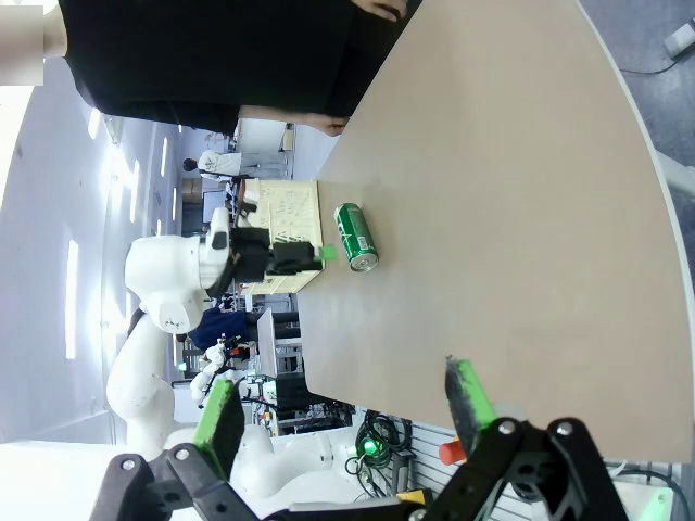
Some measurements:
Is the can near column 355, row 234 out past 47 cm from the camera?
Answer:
yes
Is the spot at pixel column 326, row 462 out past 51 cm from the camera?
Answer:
yes
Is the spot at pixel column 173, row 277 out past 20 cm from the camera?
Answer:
yes
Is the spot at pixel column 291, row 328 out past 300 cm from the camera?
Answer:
yes
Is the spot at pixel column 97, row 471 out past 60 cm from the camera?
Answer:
yes
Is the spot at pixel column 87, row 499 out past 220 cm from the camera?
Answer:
no
